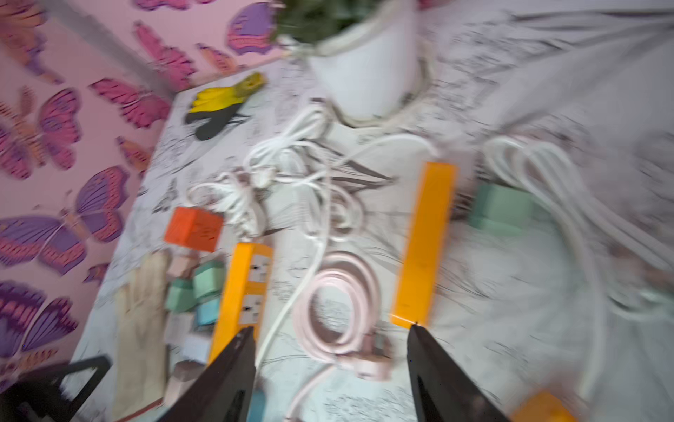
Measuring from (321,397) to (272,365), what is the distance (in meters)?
0.075

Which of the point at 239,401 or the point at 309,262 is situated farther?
the point at 309,262

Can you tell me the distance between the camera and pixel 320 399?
27.0 centimetres

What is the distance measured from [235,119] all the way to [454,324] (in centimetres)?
53.0

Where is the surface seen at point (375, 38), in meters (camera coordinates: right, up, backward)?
(0.045, 0.156, -0.236)

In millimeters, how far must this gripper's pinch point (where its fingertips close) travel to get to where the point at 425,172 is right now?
202

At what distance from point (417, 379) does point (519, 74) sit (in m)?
0.354

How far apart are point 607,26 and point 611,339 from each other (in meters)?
0.309

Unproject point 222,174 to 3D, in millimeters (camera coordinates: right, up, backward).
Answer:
(-201, 54, -438)

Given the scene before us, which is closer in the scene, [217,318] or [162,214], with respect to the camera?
[217,318]

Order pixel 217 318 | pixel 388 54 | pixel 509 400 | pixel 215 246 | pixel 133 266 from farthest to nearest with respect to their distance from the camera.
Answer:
pixel 133 266 → pixel 215 246 → pixel 217 318 → pixel 388 54 → pixel 509 400

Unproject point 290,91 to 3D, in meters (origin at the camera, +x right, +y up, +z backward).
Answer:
(-0.080, 0.214, -0.474)

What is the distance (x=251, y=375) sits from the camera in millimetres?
92

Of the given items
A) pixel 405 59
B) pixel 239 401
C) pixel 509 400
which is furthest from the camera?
pixel 405 59

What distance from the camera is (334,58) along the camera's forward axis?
0.830 ft

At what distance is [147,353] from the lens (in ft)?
1.283

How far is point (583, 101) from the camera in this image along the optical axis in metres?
0.252

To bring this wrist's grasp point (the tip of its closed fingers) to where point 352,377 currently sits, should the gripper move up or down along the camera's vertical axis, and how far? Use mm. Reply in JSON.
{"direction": "down", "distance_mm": 126}

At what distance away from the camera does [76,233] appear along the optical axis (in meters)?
0.561

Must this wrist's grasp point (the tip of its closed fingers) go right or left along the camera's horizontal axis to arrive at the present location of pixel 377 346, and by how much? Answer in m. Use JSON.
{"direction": "right", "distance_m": 0.051}

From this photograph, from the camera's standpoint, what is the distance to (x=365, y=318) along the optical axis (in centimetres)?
27.4

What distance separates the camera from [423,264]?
0.731ft

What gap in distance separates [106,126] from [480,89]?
0.828 m

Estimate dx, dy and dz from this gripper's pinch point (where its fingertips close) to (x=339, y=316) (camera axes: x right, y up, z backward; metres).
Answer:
(0.010, -0.075, -0.197)

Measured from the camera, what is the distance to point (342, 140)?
0.377 m

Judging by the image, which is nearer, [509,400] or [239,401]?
[239,401]

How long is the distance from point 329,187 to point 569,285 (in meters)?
0.251
